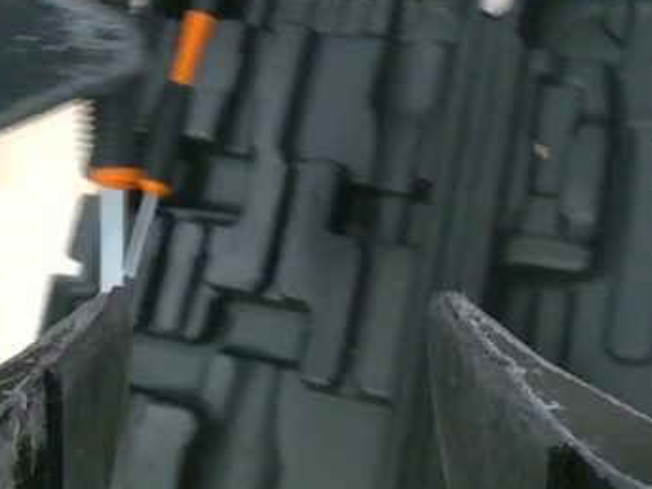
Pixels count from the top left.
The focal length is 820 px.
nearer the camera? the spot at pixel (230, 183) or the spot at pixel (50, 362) the spot at pixel (50, 362)
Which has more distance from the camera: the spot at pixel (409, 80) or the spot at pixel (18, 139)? the spot at pixel (18, 139)
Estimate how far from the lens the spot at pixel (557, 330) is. 27.7 cm
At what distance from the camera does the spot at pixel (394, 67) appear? 31.5 cm
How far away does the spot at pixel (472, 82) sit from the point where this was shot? 28.4 cm
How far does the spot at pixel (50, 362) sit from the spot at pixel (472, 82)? 21.0 cm
